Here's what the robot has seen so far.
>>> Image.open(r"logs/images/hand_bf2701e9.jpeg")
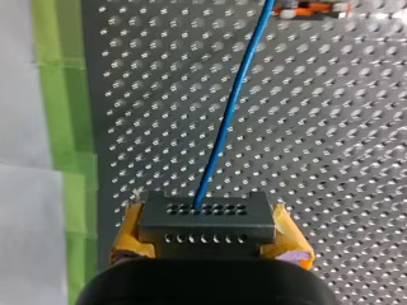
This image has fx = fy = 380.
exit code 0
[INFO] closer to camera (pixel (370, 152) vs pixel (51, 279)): Pixel (370, 152).
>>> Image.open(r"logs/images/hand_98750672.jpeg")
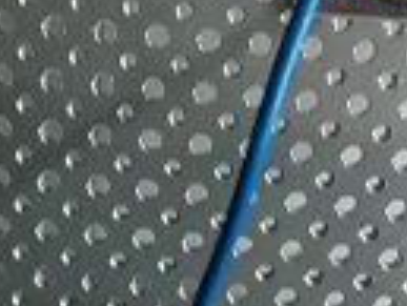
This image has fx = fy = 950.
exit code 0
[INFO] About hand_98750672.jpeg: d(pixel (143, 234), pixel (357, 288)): 9.0 cm.
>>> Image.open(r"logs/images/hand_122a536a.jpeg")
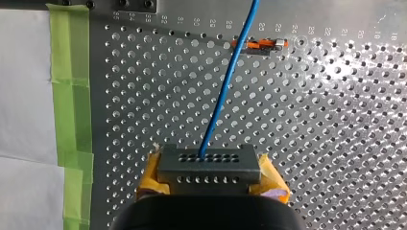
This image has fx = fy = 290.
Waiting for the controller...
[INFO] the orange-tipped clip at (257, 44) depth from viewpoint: 20.5 cm.
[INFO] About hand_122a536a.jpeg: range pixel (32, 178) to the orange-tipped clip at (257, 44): 38.5 cm.
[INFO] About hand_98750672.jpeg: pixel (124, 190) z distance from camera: 38.0 cm.
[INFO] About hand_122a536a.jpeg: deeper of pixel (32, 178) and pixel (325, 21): Pixel (32, 178).
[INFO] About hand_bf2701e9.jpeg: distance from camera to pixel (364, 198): 41.4 cm.
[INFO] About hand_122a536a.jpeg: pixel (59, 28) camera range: 36.5 cm.
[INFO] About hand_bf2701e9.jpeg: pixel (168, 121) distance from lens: 40.3 cm.
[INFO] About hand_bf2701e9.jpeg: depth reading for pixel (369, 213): 42.1 cm.
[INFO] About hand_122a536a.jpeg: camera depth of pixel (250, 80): 37.1 cm.
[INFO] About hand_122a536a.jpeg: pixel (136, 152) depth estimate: 40.2 cm.
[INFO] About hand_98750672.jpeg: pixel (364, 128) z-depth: 37.3 cm.
